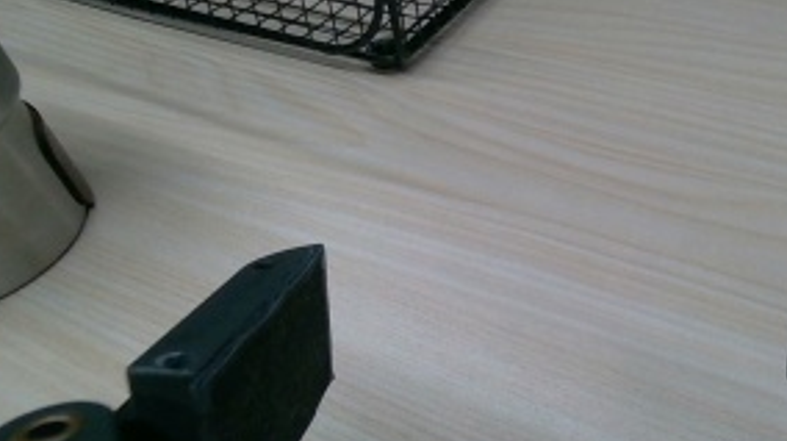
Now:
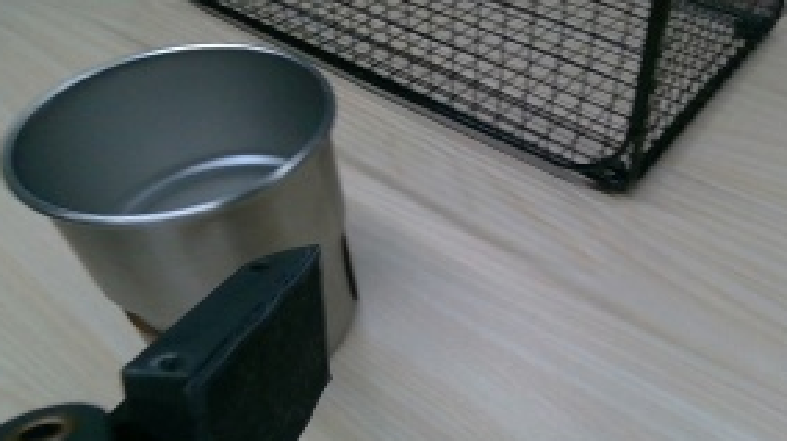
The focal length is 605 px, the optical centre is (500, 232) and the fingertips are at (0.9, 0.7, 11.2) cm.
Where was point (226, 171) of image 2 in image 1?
out of view
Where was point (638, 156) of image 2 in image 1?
[403, 31]
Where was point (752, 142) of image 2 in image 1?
[541, 12]
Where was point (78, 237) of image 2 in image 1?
out of view
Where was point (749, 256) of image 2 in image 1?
[532, 108]
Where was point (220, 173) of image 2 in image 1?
out of view
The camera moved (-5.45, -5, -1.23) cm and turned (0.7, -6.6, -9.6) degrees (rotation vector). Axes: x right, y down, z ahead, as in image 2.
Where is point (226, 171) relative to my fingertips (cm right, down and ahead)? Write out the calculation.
Same point in image 1: out of view, so can't triangulate
Depth by eye ~ 20.8 cm
Right of the camera = (x - centre x) * depth / focal length = (226 - 500) * 20.8 / 605 = -9.4 cm
Down from the camera = (y - centre y) * depth / focal length = (171 - 232) * 20.8 / 605 = -2.1 cm
From the fingertips = (right, down, depth) - fingertips = (-9.4, -2.1, 20.8) - (0.9, 0.7, 11.2) = (-10.3, -2.8, 9.6) cm
Would closing now pinch that exact spot? no
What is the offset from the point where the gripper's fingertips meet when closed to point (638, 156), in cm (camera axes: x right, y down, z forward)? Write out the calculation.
Same point in image 1: (403, 31)
Lens distortion: small
With the camera's turn undone = (403, 31) rotated by (-0.7, 6.6, 9.6) degrees = (507, 33)
Parallax in x = 507 - 638 = -131 px
Pixels from centre = 507 - 500 = 7 px
Depth = (focal length * move right - pixels from centre * move ahead) / parallax = (605 * (-5.45) - 7 * (-1.23)) / (-131) = (-3297.25 - (-8.61)) / (-131) = -3288.64 / (-131) = 25.1 cm
Right of the camera = (x - centre x) * depth / focal length = (638 - 500) * 25.1 / 605 = 5.7 cm
Down from the camera = (y - centre y) * depth / focal length = (156 - 232) * 25.1 / 605 = -3.2 cm
From the fingertips = (right, down, depth) - fingertips = (5.7, -3.2, 25.1) - (0.9, 0.7, 11.2) = (4.8, -3.9, 13.9) cm
Would closing now pinch that exact spot? no
